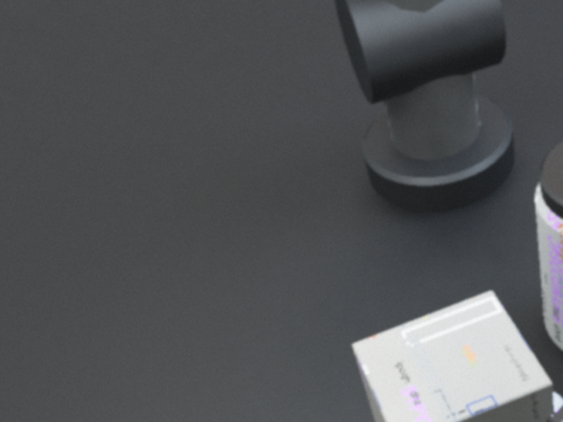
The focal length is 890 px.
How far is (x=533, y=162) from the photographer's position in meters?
0.702

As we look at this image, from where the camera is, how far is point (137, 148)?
854 mm

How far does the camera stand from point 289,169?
0.773 meters

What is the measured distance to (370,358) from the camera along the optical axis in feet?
1.420

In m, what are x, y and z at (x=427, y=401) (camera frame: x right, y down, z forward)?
(0.067, 0.087, 0.406)

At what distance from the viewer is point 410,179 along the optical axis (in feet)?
2.206

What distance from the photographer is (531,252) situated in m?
0.633

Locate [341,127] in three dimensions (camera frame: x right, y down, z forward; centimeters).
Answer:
(5.4, -7.5, 80.0)

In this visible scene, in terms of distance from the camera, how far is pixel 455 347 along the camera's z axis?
1.393ft

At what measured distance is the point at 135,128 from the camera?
880mm

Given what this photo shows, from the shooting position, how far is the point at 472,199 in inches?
26.67
